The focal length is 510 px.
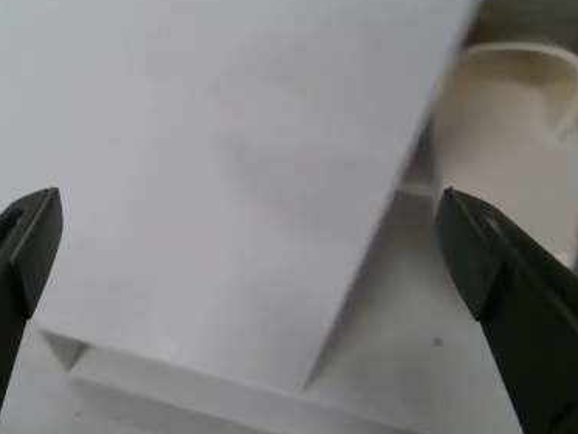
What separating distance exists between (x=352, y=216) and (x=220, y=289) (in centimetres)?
13.1

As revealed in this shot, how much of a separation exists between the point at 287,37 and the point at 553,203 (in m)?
0.220

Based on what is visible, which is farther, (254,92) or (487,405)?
(487,405)

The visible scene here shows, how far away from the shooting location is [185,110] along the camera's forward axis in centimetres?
24.9

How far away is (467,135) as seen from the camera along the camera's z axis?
1.220 feet

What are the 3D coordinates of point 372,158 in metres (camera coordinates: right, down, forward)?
(0.040, -0.029, 0.258)

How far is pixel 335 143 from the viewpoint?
0.253 meters

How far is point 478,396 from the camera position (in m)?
0.525

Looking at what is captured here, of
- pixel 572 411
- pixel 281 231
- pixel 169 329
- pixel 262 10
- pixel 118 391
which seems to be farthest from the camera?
pixel 118 391

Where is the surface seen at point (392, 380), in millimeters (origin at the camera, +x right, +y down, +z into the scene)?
(103, 165, 524)

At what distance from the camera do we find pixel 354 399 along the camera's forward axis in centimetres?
51.0

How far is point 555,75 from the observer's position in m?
0.388

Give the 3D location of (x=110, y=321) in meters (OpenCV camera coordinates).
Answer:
(-0.165, 0.097, 0.450)

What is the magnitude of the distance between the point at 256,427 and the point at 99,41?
0.521 m

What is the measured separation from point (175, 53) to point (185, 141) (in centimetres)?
5.3

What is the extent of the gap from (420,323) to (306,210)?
32.0 centimetres

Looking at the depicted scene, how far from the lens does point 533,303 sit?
9.8 cm

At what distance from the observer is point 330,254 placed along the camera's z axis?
0.321 meters

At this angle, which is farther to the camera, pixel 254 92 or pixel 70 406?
pixel 70 406

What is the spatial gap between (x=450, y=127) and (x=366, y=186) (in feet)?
0.439

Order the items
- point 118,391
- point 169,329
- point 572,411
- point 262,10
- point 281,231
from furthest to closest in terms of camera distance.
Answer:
point 118,391, point 169,329, point 281,231, point 262,10, point 572,411

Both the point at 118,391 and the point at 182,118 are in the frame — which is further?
the point at 118,391

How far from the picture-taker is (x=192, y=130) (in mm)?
259
